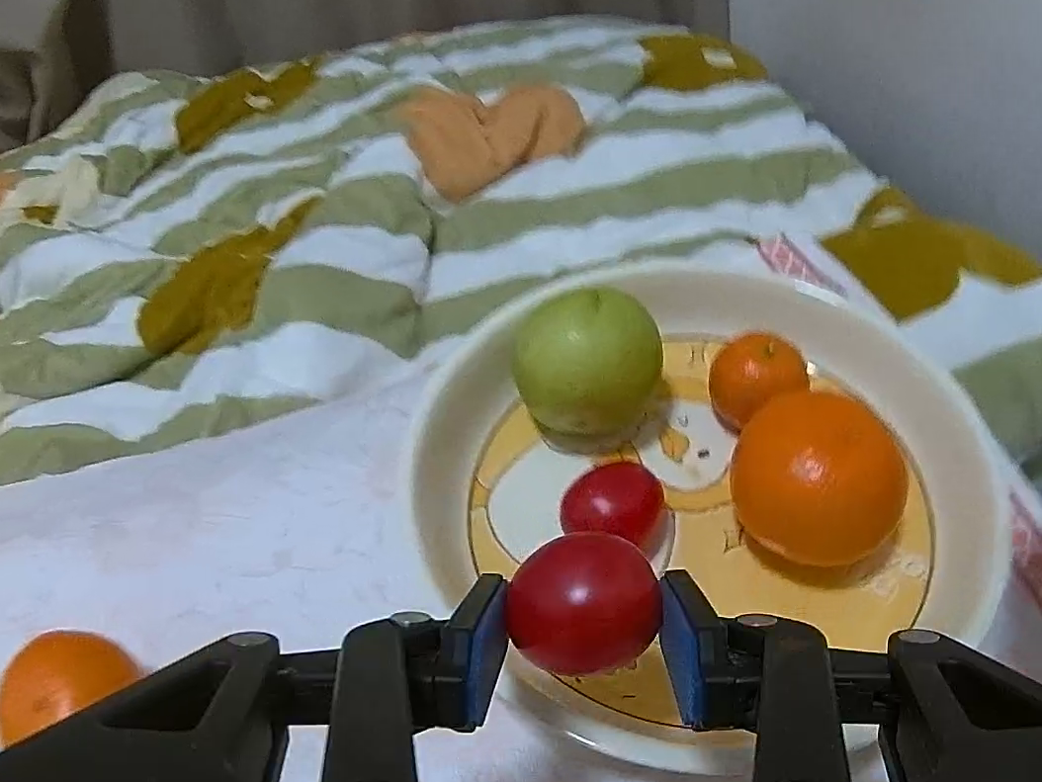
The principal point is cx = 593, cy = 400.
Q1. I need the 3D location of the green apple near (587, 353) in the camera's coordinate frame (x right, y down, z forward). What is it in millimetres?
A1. (0, -24, 243)

